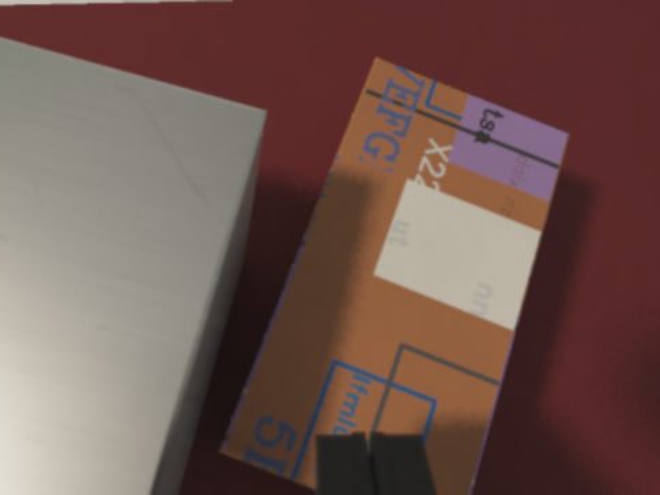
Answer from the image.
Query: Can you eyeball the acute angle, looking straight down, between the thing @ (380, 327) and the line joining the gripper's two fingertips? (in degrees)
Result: ~69 deg
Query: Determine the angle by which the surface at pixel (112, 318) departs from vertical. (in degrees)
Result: ~90 deg
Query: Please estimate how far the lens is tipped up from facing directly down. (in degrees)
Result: ~19 deg
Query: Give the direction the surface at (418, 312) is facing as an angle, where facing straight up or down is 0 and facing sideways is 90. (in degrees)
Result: ~0 deg
